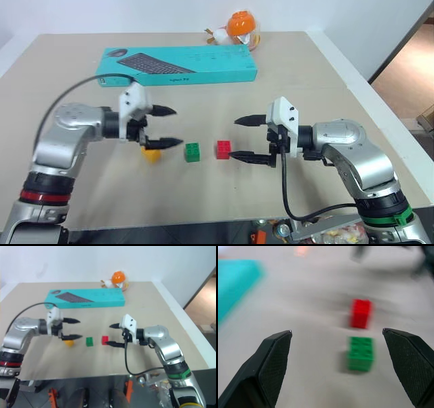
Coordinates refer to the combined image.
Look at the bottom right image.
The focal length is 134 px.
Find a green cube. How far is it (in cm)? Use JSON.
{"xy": [360, 353], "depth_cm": 15.4}
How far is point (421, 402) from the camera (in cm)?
6.2
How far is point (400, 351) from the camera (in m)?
0.079
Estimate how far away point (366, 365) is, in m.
0.158
